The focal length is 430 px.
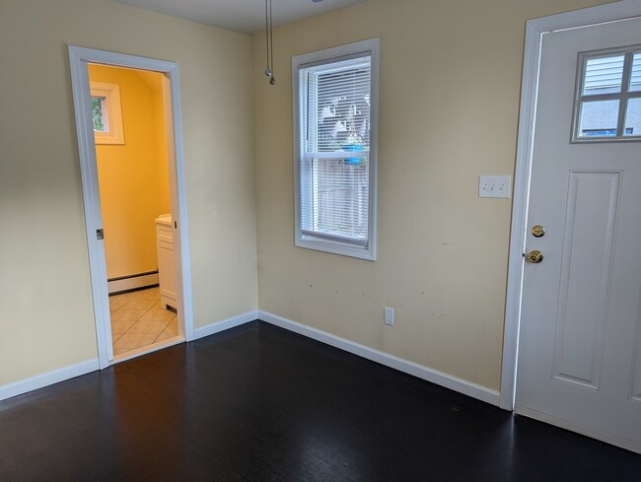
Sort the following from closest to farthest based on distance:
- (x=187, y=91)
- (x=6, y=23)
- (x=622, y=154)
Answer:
(x=622, y=154) < (x=6, y=23) < (x=187, y=91)

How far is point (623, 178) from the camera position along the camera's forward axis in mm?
2057

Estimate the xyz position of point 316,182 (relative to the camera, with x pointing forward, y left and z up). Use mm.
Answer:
(3428, 35, 459)

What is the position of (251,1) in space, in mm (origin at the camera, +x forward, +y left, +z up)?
(2861, 451, 1578)

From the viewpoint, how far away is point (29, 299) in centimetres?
275

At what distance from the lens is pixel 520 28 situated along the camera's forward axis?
7.36 feet

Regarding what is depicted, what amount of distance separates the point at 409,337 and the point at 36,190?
258 centimetres

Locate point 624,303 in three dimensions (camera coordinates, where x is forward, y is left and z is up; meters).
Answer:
(2.12, -1.49, -0.30)

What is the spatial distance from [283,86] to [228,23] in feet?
2.01

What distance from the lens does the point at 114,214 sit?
4750mm

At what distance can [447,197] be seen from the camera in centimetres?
264

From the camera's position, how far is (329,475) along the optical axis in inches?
80.0

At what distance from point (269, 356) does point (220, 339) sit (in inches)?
22.0

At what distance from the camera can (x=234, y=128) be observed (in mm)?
3670

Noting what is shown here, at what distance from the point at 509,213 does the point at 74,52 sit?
2.81m

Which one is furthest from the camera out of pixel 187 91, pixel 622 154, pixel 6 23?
pixel 187 91

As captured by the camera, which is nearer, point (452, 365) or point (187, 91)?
point (452, 365)

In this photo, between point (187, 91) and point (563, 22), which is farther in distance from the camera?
point (187, 91)

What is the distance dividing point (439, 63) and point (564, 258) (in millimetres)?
1312

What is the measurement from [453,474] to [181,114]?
9.67 feet

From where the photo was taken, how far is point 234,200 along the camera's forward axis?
3758 mm

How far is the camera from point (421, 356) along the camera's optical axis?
9.57 feet

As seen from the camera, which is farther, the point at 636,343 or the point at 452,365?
the point at 452,365
